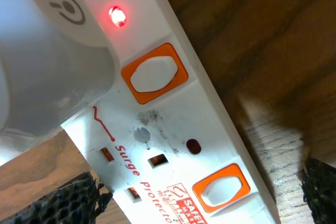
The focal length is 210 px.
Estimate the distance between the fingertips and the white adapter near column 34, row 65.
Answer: 7.5 cm.
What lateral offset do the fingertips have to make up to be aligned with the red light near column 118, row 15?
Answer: Left by 2.5 cm.
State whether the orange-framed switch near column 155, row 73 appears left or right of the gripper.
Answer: Left.
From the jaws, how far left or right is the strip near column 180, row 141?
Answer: Left by 0.4 cm.
